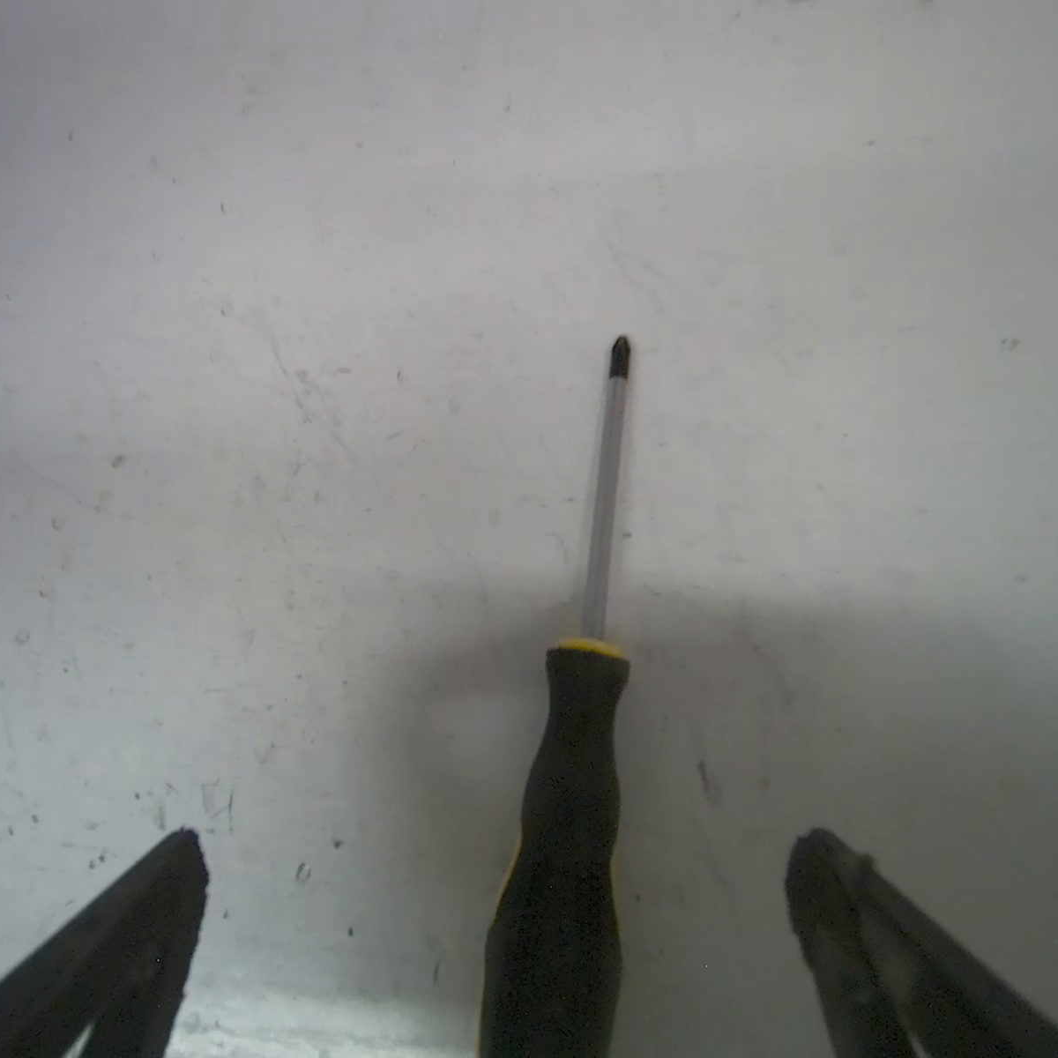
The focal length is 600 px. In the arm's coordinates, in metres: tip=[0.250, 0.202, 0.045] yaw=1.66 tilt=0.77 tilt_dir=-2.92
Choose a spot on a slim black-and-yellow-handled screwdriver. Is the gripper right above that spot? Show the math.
Slim black-and-yellow-handled screwdriver: pixel (552, 942)
Spot straight below the gripper: (508, 833)
Error right in the picture ≈ 0.009 m
Error up in the picture ≈ -0.015 m
Picture right, in the arm's axes = (cos(yaw), sin(yaw)) = (cos(1.66), sin(1.66)) = (-0.089, 0.996)
Picture up, in the arm's axes = (-sin(yaw), cos(yaw)) = (-0.996, -0.089)
Move = error right × picture right + error up × picture up = 0.009 × (-0.089, 0.996) + (-0.015) × (-0.996, -0.089) = (0.014, 0.010) m
Goal = tip + move = (0.250, 0.202) + (0.014, 0.010) = (0.264, 0.212) m
Distance to move = √(0.014² + 0.010²) = 0.017 m
Lined up (within 0.02 m)? 0.017 < 0.02, so yes
